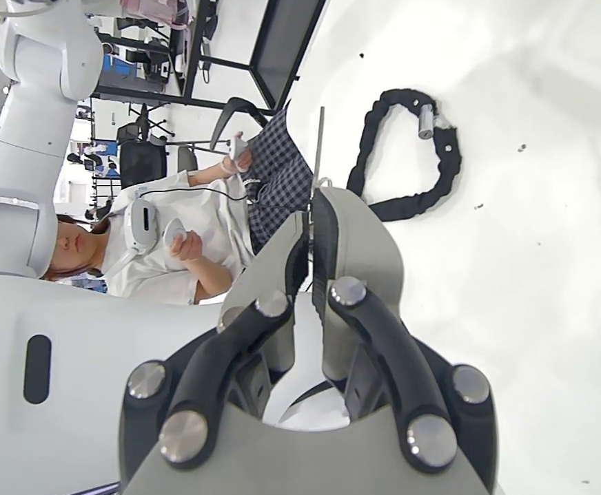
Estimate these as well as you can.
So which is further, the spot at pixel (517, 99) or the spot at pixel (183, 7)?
the spot at pixel (183, 7)

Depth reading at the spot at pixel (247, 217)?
97.3 centimetres

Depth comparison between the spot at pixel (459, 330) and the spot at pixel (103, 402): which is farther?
the spot at pixel (459, 330)

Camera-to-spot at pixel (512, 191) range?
35.2 centimetres

